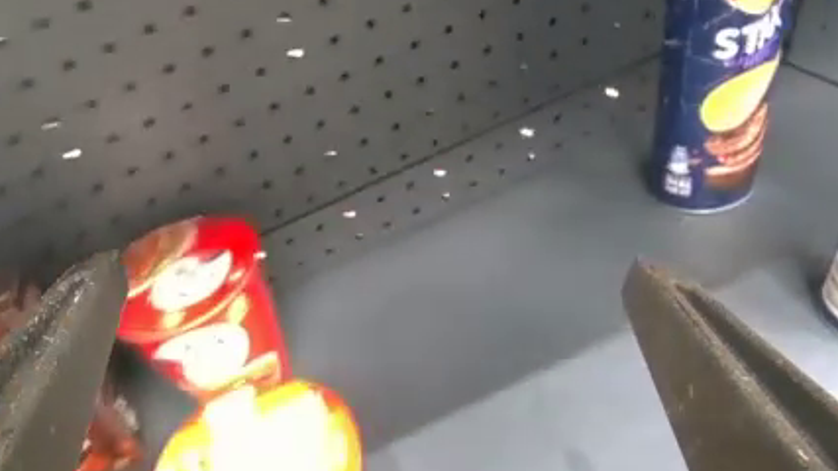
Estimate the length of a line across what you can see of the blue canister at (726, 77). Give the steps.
Real span ≈ 6.0 cm
Edge pixels: (662, 64), (770, 86)
Apparent span = √((770 - 662)² + (86 - 64)²) = 110 px
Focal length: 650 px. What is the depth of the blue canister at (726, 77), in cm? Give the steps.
Depth = focal length · real span / apparent span = 650 · 6.0 / 110 = 35.5 cm
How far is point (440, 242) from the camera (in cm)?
48.1
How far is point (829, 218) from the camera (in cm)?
40.6
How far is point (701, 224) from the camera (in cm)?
42.8
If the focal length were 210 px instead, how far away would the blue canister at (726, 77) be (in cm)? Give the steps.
Depth = focal length · real span / apparent span = 210 · 6.0 / 110 = 11.5 cm
